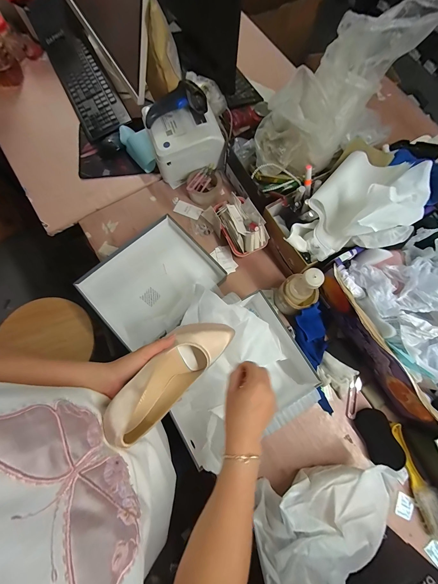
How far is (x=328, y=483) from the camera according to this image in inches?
18.83

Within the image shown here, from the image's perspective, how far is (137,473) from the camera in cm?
32.9

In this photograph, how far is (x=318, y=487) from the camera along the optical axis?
47.9 centimetres

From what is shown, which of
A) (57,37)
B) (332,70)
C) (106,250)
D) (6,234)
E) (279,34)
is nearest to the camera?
(332,70)

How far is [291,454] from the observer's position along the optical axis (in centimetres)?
56.6

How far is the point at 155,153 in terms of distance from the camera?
26.21 inches

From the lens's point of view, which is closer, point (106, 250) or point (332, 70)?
point (332, 70)

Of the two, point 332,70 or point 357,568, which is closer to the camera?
point 357,568

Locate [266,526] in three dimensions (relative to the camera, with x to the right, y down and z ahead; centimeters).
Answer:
(9.6, 47.3, 49.9)

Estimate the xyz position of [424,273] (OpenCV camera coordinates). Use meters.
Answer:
(0.414, -0.038, 0.500)

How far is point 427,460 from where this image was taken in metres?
0.537

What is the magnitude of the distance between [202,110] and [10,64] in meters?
0.652

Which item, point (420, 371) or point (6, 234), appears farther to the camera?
point (6, 234)

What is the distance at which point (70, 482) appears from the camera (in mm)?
219

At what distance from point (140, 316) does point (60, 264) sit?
111.2cm

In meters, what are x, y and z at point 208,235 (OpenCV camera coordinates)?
(-0.030, -0.162, 0.705)

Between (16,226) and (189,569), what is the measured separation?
5.136 ft

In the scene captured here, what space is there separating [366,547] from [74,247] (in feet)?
5.347

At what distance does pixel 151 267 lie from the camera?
2.220 ft

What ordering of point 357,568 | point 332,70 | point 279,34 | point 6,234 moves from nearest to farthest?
1. point 357,568
2. point 332,70
3. point 6,234
4. point 279,34

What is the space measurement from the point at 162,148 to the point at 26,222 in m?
1.067

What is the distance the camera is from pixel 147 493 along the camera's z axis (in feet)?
1.089

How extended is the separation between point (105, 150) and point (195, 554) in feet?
3.065
